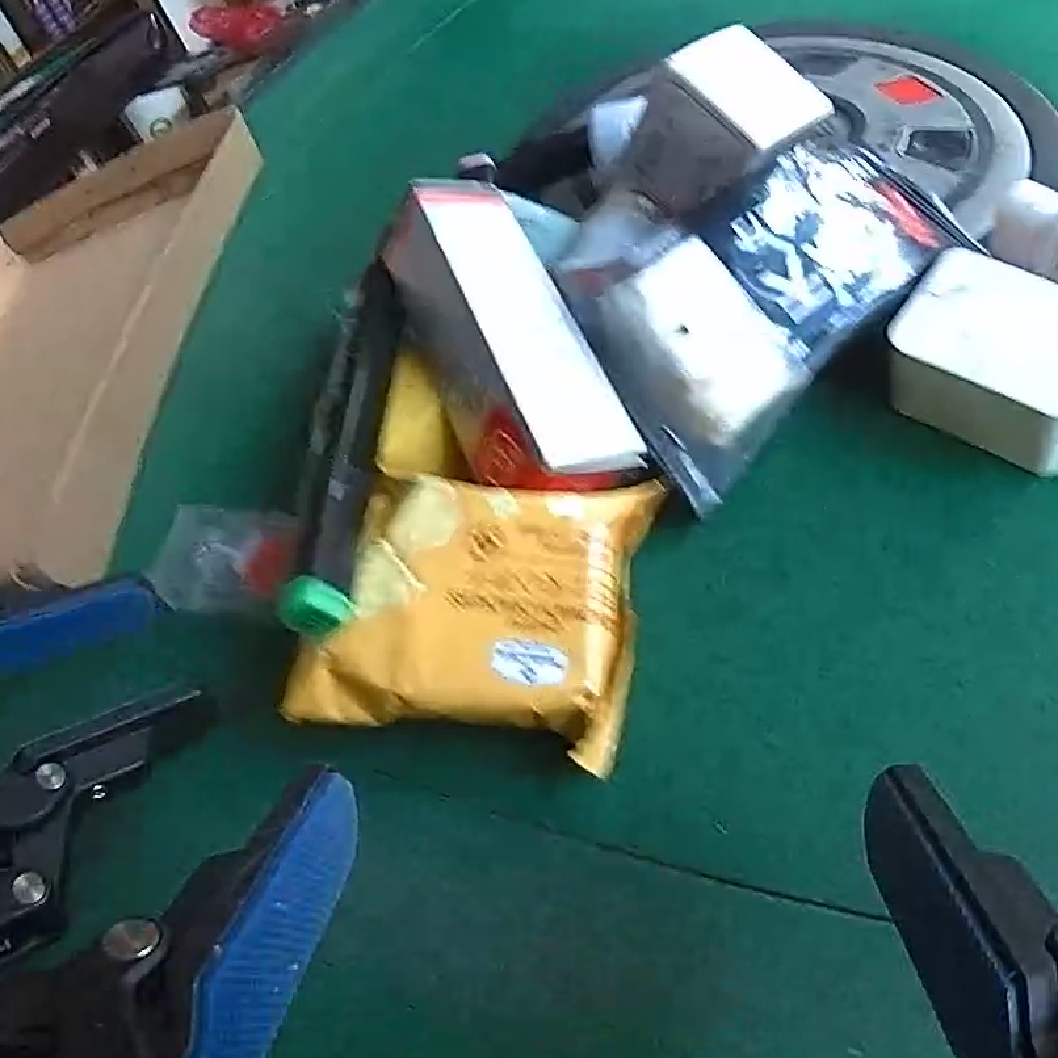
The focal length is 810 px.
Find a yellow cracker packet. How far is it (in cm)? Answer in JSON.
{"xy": [488, 599], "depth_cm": 16.7}
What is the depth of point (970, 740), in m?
0.150
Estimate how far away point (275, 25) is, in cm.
205.3
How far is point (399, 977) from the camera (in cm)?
15.5
